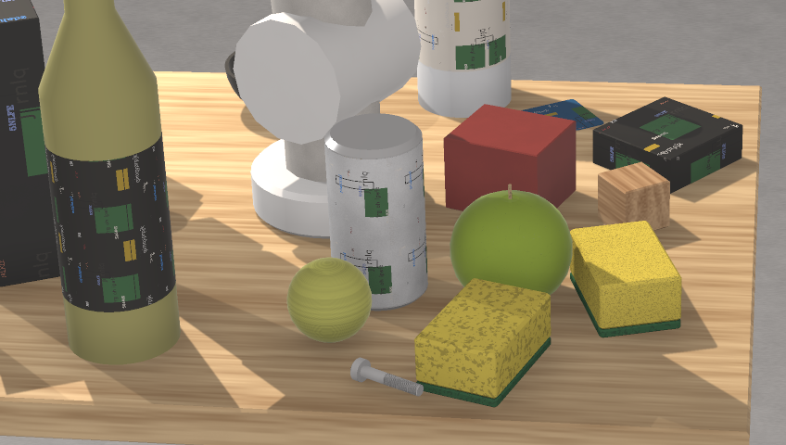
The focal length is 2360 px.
Measured from the camera, the surface at <448, 2> is 1.84 m away.
The depth of the bolt @ <366, 372> is 1.52 m.
Seen from the camera, the surface at <565, 11> lies at a depth of 3.72 m.
The segment joining the sponge @ <483, 342> and the box @ <669, 142> has a length of 0.34 m.
Of the sponge @ <483, 342> and the box @ <669, 142>, the one with the larger depth is the box.
The can @ <379, 204> has a depth from the camera of 1.57 m.
